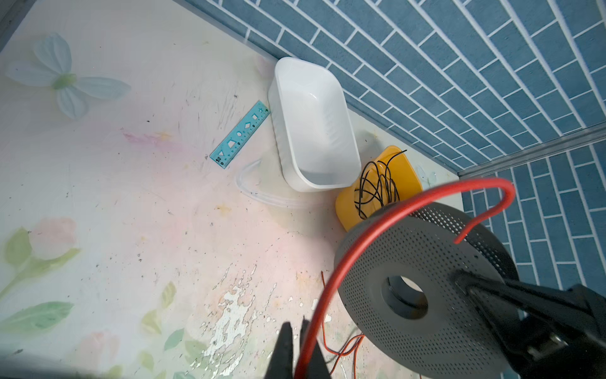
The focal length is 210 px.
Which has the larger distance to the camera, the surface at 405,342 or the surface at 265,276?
The surface at 265,276
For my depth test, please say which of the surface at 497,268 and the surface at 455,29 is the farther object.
The surface at 455,29
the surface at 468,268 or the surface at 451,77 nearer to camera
The surface at 468,268
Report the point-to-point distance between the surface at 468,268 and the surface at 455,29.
45.2 centimetres
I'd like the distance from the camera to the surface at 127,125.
30.7 centimetres
